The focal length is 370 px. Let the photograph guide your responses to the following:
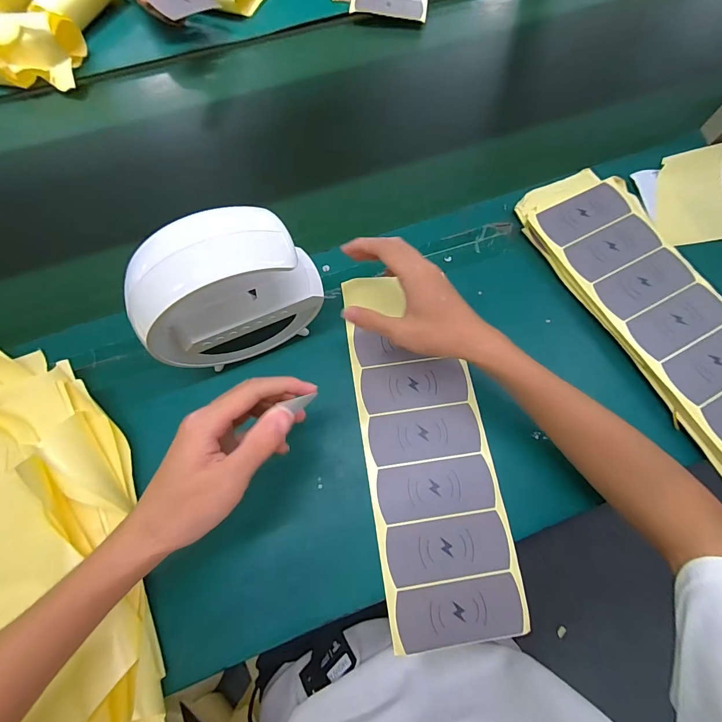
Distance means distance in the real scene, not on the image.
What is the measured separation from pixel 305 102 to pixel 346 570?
0.625 metres

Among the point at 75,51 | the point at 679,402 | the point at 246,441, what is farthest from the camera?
the point at 75,51

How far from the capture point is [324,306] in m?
0.402

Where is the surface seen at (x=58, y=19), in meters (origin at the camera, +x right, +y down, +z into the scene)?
(-0.405, -0.457, 0.490)

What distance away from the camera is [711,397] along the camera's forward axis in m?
0.345

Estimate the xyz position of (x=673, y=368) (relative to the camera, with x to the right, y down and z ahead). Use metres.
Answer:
(0.305, 0.008, 0.357)

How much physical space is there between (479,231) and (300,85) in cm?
36.8

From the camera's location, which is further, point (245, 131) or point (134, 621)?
point (245, 131)

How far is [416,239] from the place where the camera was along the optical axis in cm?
43.2

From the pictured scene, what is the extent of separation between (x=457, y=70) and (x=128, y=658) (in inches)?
32.15

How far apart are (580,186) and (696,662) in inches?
17.75

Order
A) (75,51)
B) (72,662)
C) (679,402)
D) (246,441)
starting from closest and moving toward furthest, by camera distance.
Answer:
(246,441)
(72,662)
(679,402)
(75,51)

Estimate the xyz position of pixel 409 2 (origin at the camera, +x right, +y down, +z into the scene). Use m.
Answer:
(0.078, -0.568, 0.581)

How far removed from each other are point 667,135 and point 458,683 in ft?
2.199

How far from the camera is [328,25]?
0.566 metres

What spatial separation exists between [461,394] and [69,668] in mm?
387

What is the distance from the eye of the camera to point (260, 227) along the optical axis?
263 mm

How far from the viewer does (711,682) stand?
21.2 centimetres

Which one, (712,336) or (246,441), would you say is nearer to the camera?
(246,441)

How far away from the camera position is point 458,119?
569mm

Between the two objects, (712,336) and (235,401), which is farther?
(712,336)

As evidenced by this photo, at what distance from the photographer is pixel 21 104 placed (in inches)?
20.52

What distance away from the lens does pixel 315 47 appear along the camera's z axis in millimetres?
557
